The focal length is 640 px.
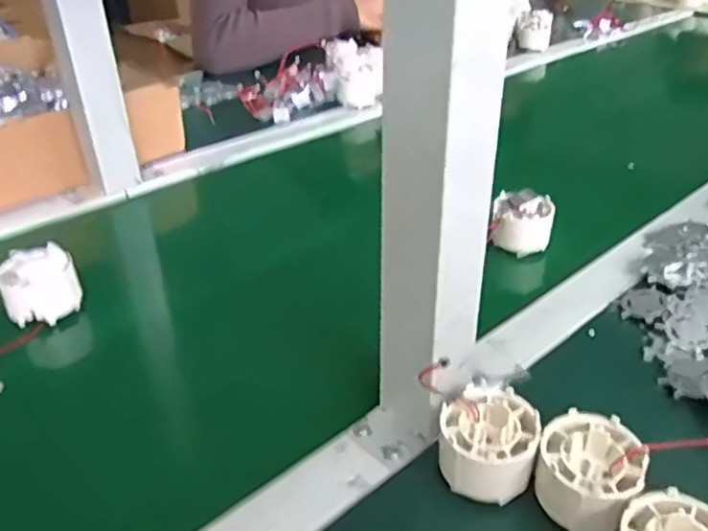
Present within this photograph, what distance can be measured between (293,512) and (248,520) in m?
0.023

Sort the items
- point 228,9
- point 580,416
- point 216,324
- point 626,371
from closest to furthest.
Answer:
point 580,416 → point 626,371 → point 216,324 → point 228,9

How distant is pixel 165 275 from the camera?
75.8cm

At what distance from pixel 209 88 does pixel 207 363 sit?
17.12 inches

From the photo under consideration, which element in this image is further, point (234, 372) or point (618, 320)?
point (234, 372)

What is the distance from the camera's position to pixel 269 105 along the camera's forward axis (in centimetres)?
88.7

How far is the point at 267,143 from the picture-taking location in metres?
0.766

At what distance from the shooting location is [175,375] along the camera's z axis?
0.808 meters

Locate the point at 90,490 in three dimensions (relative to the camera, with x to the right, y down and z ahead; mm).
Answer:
(-325, 277, 808)

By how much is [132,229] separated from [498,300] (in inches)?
15.95

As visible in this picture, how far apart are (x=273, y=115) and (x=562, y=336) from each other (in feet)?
1.769

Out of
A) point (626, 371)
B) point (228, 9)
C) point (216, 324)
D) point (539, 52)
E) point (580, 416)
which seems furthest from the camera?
point (539, 52)

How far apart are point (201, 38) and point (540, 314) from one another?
78.9 centimetres

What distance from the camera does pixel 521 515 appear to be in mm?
335

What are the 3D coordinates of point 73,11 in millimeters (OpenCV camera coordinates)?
(-249, -225, 582)

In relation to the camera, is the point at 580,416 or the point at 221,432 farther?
the point at 221,432

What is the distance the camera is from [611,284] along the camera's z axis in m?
0.515

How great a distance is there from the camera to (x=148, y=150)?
29.52 inches

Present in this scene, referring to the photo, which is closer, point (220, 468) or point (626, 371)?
point (626, 371)

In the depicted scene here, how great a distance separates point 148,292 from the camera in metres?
0.751

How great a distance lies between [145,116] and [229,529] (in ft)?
1.758

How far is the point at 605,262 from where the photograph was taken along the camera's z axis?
1.795 ft

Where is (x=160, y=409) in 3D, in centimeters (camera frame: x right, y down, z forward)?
(-24.4, 18.2, 82.3)
